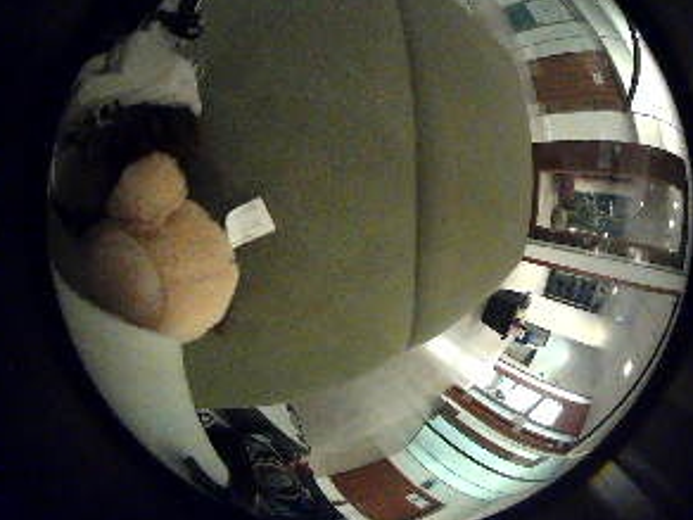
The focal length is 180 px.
The photo places the spot at (480, 124) at a depth of 181 millimeters.
The photo places the spot at (404, 167) at a depth of 158 millimeters.
The photo places the spot at (364, 86) at a depth of 112 millimeters.
